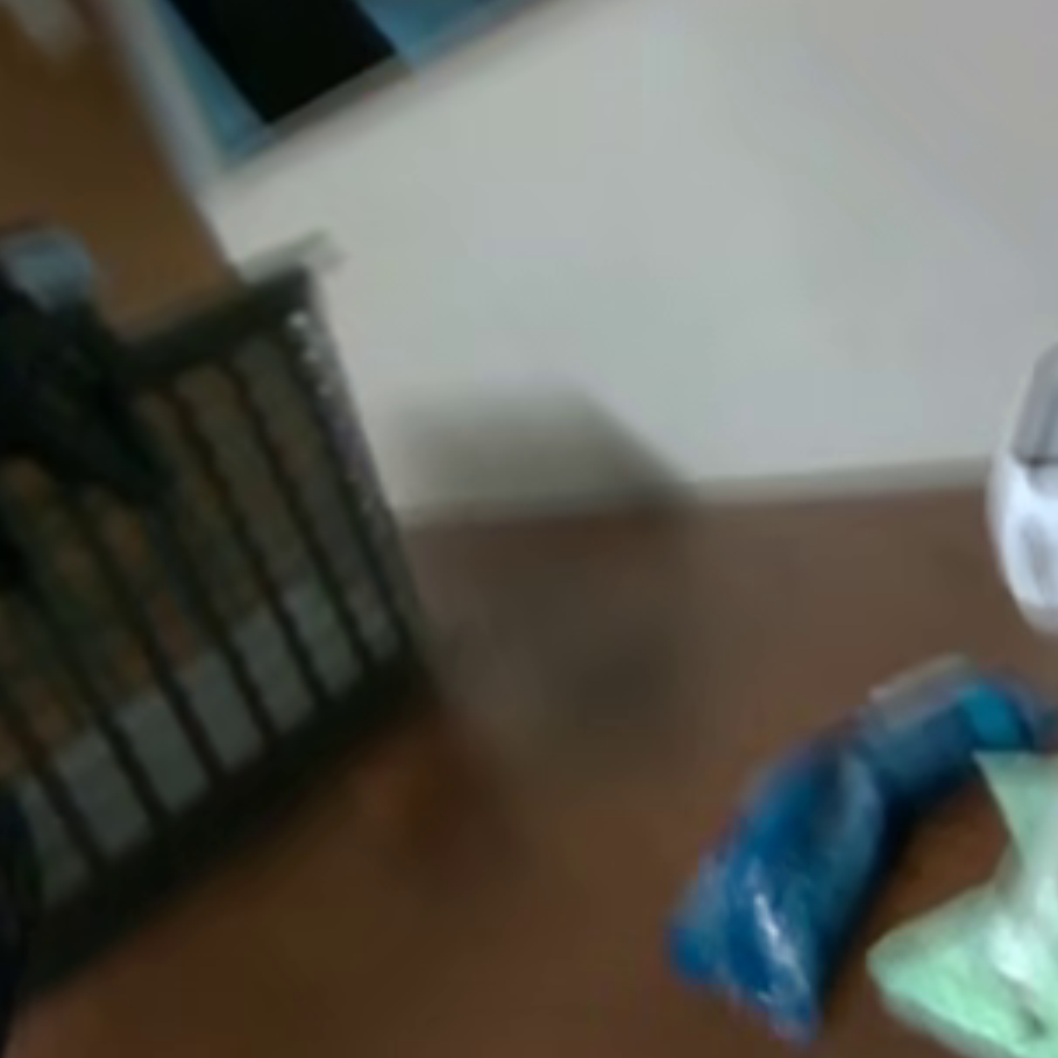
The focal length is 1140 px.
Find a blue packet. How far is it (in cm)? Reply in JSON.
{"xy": [783, 881], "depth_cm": 37.4}
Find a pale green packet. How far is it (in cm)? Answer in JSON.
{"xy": [1031, 975], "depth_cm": 29.4}
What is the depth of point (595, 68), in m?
0.736
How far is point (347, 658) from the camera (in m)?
0.666
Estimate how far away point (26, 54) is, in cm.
101.8
